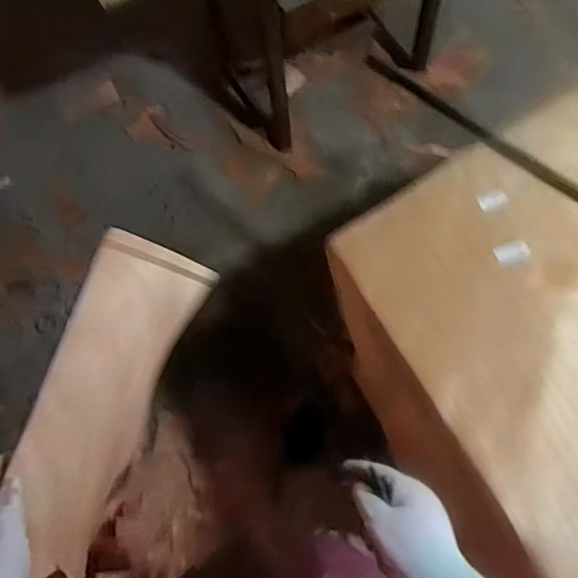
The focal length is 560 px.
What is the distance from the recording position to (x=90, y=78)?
1886mm

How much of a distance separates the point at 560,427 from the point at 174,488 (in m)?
1.033

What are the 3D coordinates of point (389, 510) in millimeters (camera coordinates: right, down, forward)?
(93, 204, 525)

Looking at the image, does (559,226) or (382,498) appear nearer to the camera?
(382,498)

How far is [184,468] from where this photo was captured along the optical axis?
143.2cm

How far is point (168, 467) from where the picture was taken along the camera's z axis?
56.47 inches

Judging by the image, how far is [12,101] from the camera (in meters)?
1.819

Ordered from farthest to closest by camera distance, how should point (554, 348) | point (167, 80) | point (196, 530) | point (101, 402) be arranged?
point (167, 80) > point (196, 530) > point (554, 348) > point (101, 402)

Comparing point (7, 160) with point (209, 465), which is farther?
point (7, 160)

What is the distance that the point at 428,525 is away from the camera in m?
0.524

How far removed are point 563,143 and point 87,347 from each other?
674 mm

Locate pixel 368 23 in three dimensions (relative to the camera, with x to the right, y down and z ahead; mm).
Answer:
(269, -901, 1870)

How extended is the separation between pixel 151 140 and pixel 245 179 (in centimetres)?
37.6

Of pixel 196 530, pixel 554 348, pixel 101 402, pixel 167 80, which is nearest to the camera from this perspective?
pixel 101 402

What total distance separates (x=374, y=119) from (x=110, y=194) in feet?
3.021

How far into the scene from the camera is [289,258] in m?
1.464

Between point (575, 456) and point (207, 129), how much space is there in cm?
152.3

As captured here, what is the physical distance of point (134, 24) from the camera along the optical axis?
1807 millimetres

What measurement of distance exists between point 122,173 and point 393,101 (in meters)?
0.941

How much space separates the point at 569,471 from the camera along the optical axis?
627mm

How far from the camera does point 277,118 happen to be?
1.657 metres

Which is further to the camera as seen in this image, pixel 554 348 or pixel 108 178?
pixel 108 178

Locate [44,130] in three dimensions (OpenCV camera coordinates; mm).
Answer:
(-825, -535, 1886)
